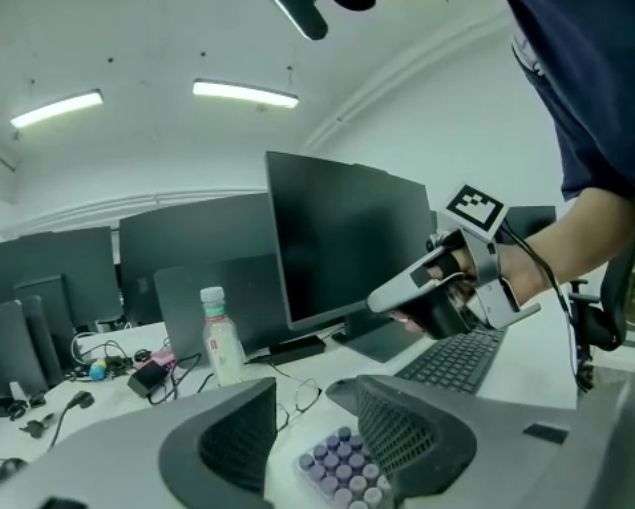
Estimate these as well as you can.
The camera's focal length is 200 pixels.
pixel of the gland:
Not in view.
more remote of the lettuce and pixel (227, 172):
Not in frame.
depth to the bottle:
0.32 meters.
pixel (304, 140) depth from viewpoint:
3.66 meters.
